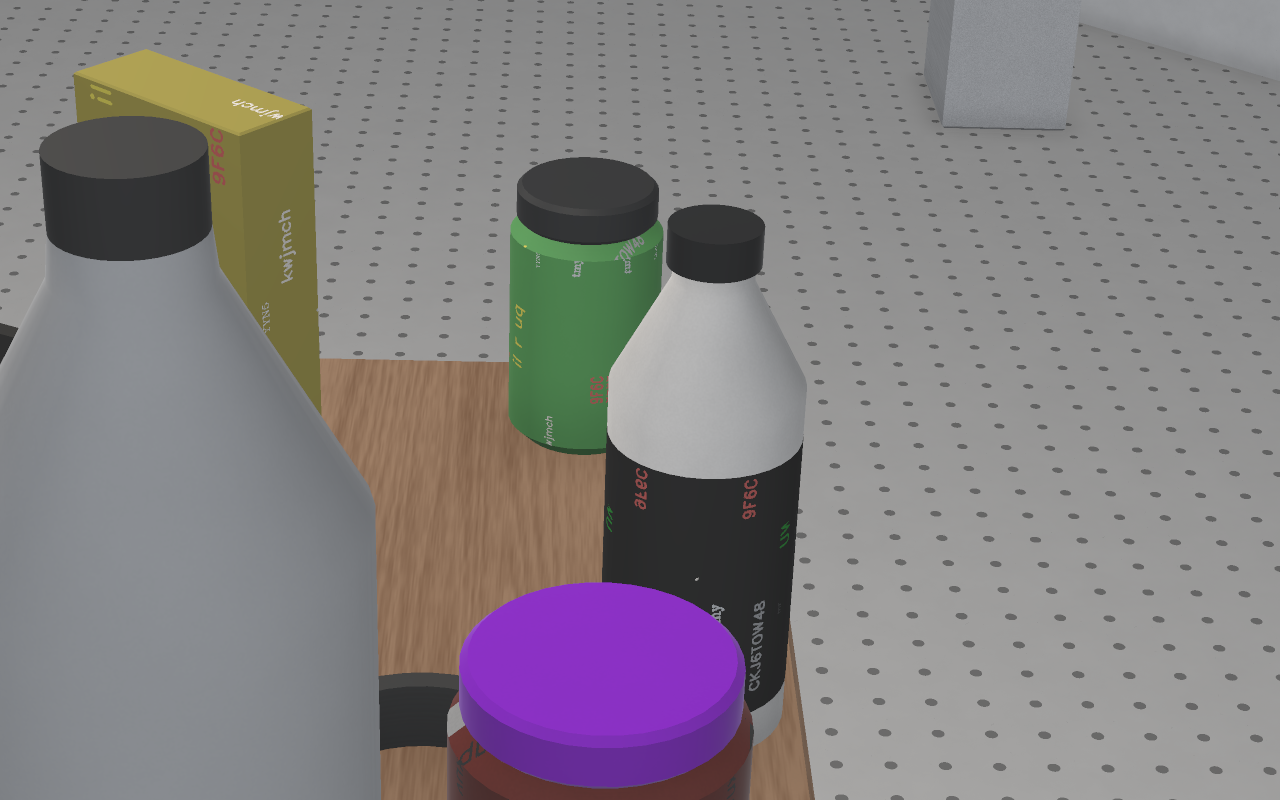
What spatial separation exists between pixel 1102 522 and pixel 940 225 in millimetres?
748

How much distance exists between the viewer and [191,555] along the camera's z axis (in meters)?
0.437

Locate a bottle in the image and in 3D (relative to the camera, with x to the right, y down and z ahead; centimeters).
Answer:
(710,447), at (2.2, 1.5, 74.0)

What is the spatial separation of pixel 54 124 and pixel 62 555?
9.912ft

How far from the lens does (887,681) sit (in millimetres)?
2224

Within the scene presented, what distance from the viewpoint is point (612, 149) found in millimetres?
3334

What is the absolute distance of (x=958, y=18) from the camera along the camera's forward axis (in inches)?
132.55

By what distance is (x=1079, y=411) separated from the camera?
8.869ft

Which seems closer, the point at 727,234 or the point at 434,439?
the point at 727,234

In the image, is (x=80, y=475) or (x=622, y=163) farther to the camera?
(x=622, y=163)

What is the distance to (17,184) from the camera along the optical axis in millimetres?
3157

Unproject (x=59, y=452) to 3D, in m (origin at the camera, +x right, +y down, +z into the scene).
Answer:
(-0.105, 0.009, 0.436)

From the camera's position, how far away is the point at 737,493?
749 mm

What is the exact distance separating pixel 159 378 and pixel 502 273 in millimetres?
2539

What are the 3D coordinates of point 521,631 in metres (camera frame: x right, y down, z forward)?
(-0.029, 0.056, 0.588)

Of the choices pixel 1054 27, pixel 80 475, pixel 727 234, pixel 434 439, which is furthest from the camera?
pixel 1054 27

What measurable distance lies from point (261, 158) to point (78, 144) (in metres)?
0.399

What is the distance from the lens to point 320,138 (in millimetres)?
3332
